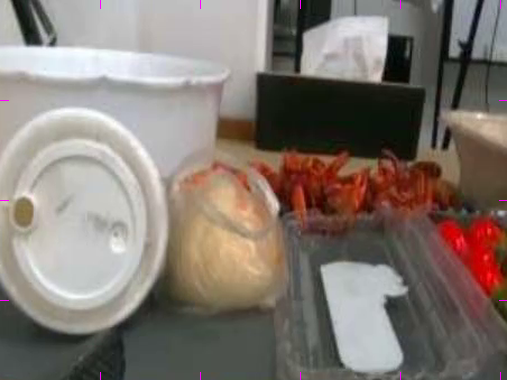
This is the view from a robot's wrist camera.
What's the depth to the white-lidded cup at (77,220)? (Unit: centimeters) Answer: Approx. 28.4 centimetres
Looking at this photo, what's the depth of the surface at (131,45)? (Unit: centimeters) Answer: Approx. 84.1 centimetres
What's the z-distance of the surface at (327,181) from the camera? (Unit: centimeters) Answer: Approx. 51.6 centimetres
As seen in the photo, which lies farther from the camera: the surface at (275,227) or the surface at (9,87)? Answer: The surface at (9,87)
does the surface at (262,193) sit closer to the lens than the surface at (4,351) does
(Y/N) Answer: N
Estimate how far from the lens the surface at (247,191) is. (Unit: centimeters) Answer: Approx. 34.4 centimetres
